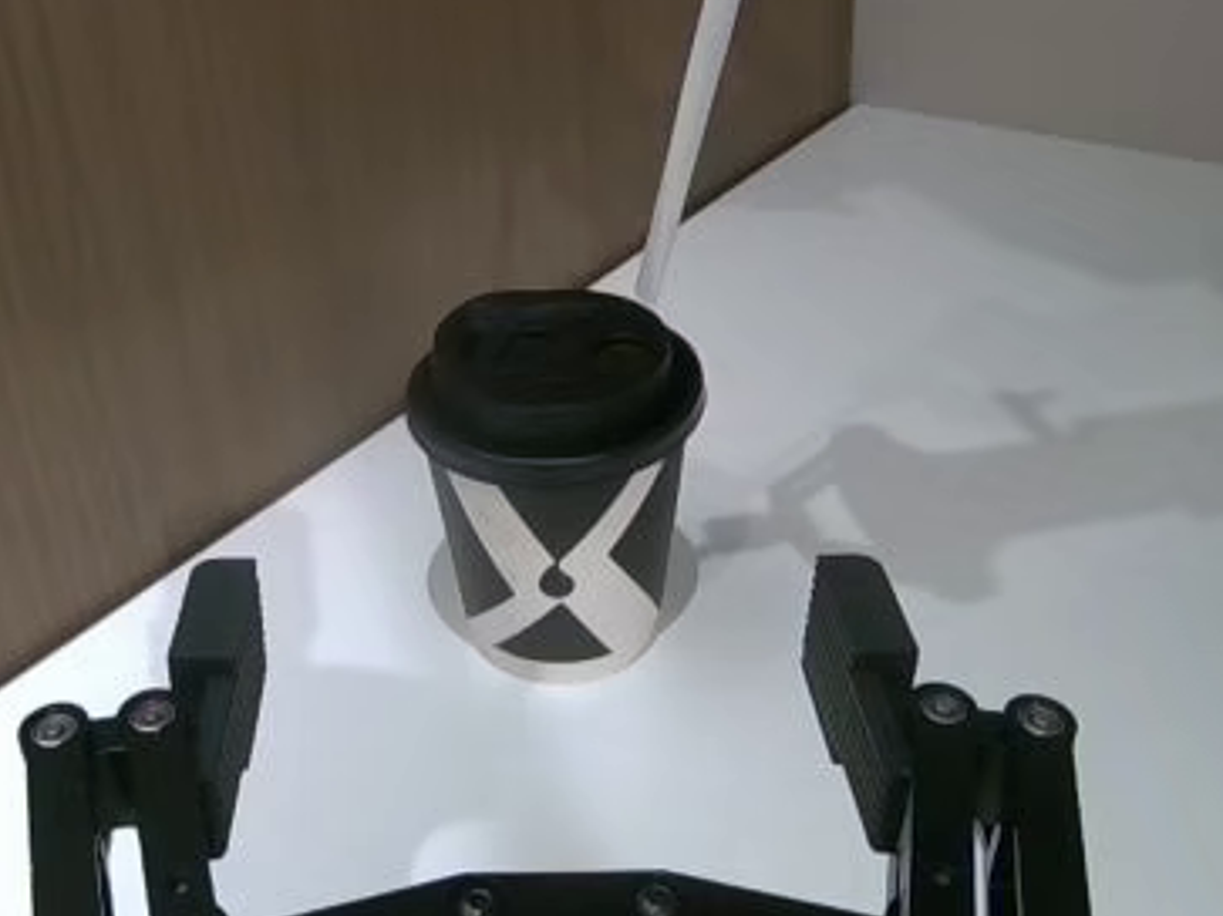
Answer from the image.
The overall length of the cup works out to 4.7in.
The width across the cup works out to 3.1in.
